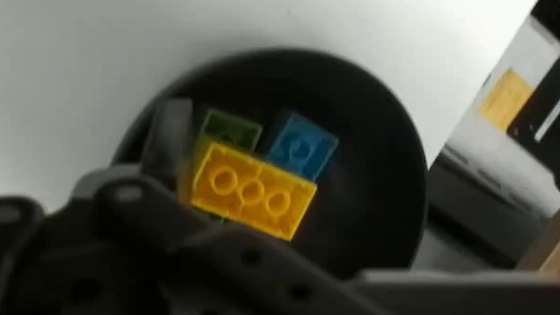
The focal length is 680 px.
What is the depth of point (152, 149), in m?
0.132
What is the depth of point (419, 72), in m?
0.409
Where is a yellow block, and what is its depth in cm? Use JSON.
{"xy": [255, 194], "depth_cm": 33.5}
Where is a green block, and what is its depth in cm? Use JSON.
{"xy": [230, 130], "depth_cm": 34.6}
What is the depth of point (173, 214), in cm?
10.8
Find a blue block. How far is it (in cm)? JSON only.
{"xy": [302, 147], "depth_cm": 36.6}
